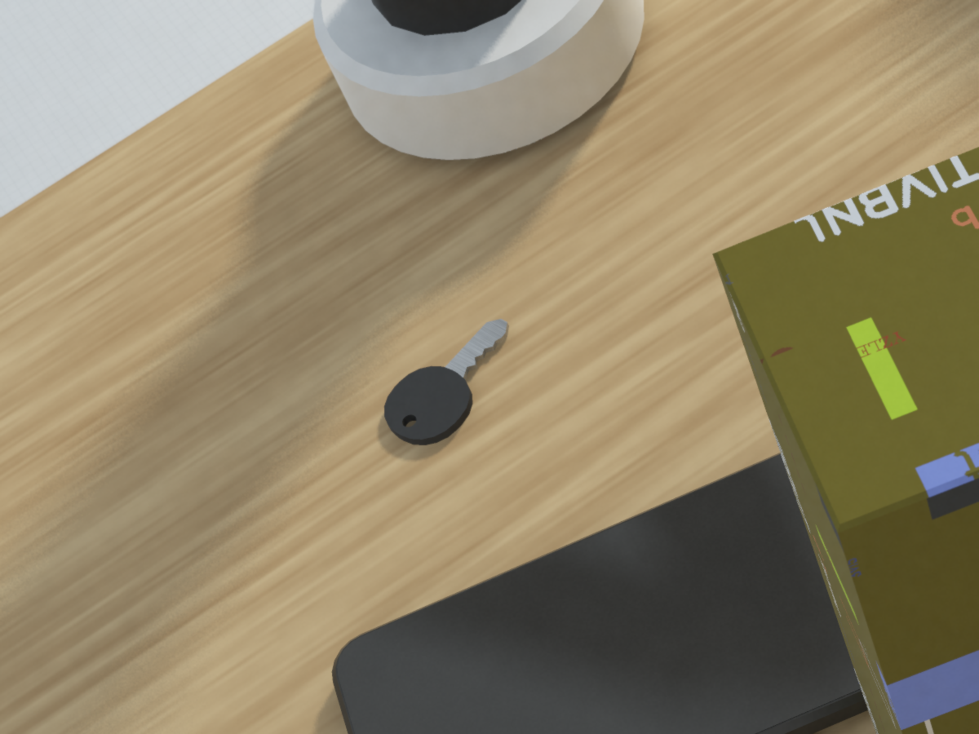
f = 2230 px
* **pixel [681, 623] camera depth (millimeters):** 524
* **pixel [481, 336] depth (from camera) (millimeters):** 603
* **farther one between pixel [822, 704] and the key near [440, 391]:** key near [440, 391]
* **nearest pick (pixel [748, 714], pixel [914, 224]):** pixel [914, 224]
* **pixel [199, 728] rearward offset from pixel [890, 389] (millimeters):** 214
